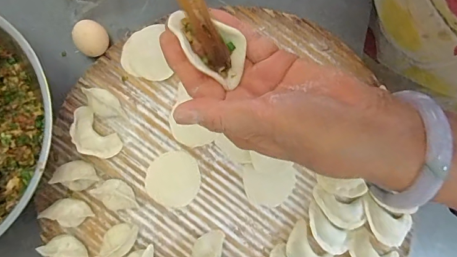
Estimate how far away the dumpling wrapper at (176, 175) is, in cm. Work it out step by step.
Opposite edges: (173, 150), (173, 208)
Physical size: about 6.8 cm
Size in the image = 208 - 150 = 58 px
Focal length: about 360 px
Depth = focal length * physical size / size in the image = 360 * 6.8 / 58 = 42.2 cm
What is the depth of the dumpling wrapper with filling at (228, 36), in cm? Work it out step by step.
Opposite edges: (169, 15), (244, 69)
Physical size: about 6.2 cm
Size in the image = sqrt((244 - 169)^2 + (69 - 15)^2) = 92 px
Depth = focal length * physical size / size in the image = 360 * 6.2 / 92 = 24.3 cm
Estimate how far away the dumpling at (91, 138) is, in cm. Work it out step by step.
Opposite edges: (74, 111), (117, 154)
Physical size: about 7.1 cm
Size in the image = sqrt((117 - 74)^2 + (154 - 111)^2) = 61 px
Depth = focal length * physical size / size in the image = 360 * 7.1 / 61 = 41.9 cm
